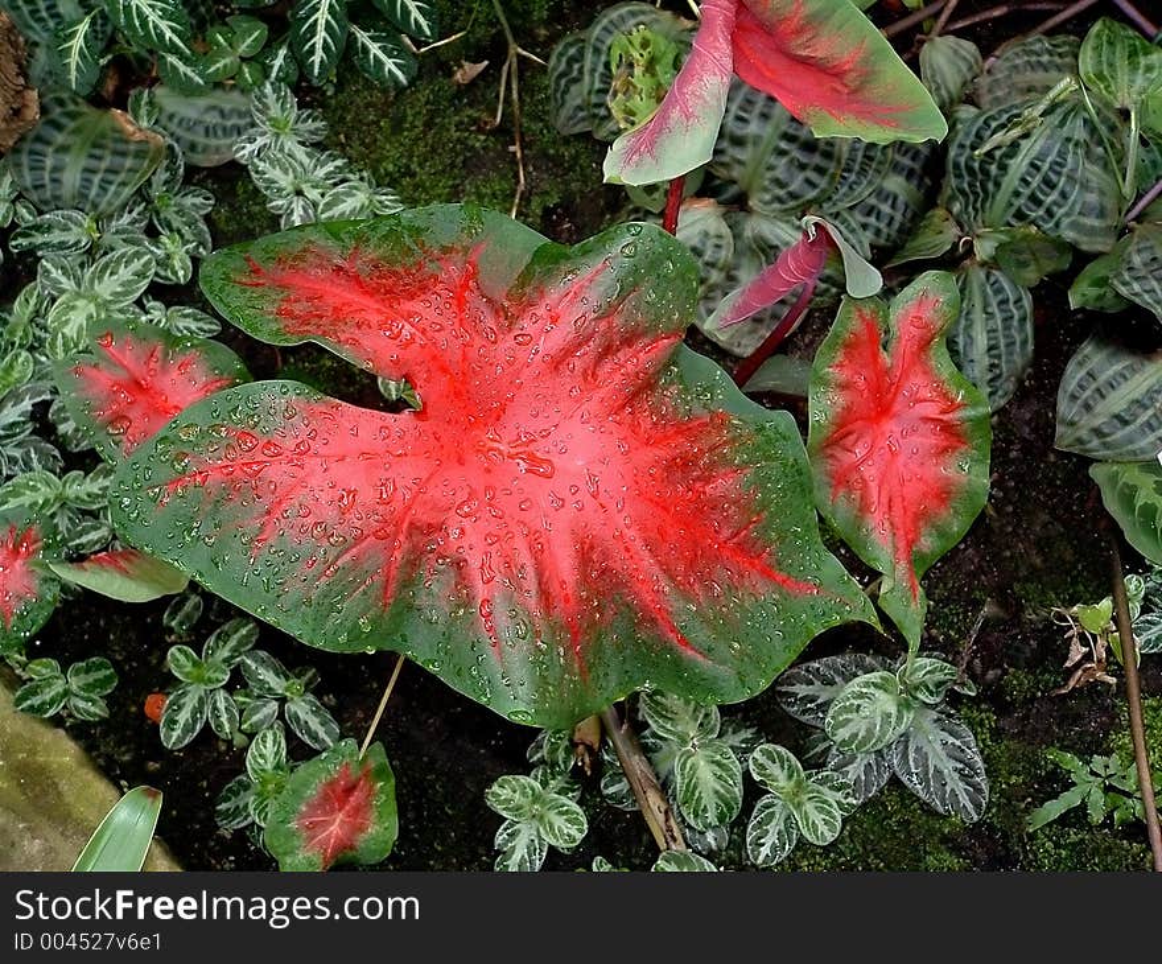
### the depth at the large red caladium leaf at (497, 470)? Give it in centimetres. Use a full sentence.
Looking through the camera, the large red caladium leaf at (497, 470) is about 66.9 centimetres away.

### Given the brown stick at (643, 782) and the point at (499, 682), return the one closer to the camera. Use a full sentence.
Of the two, the brown stick at (643, 782) and the point at (499, 682), the one nearest the camera is the point at (499, 682).

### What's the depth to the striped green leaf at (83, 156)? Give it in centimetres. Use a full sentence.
The striped green leaf at (83, 156) has a depth from the camera of 80.5 centimetres.

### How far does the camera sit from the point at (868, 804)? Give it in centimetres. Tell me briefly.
The scene depth at the point at (868, 804) is 81.1 centimetres.

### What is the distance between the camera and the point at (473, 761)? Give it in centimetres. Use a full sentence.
The distance from the camera to the point at (473, 761) is 80.8 centimetres.

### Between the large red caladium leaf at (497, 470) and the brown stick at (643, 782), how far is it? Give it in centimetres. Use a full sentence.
Measured in 3D, the distance from the brown stick at (643, 782) to the large red caladium leaf at (497, 470) is 19.7 centimetres.

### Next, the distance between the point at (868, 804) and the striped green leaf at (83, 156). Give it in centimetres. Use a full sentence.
The distance from the point at (868, 804) to the striped green leaf at (83, 156) is 48.3 centimetres.

